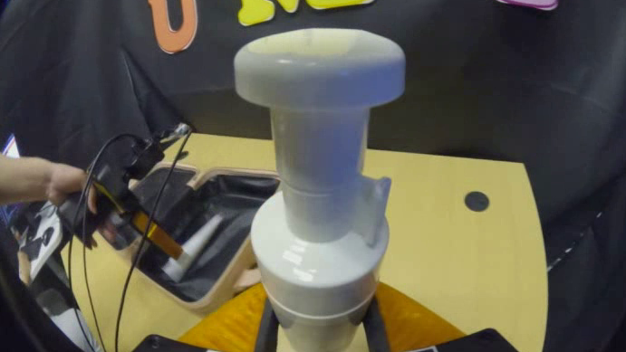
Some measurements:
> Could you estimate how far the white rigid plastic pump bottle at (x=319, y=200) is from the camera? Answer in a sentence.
From where the picture was taken, the white rigid plastic pump bottle at (x=319, y=200) is about 2.8 inches away.
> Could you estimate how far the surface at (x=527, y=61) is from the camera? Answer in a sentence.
From where the picture was taken, the surface at (x=527, y=61) is about 17.3 inches away.
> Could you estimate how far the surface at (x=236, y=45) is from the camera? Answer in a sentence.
From where the picture was taken, the surface at (x=236, y=45) is about 26.9 inches away.
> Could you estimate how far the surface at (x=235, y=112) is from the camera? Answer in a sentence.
From where the picture was taken, the surface at (x=235, y=112) is about 32.3 inches away.
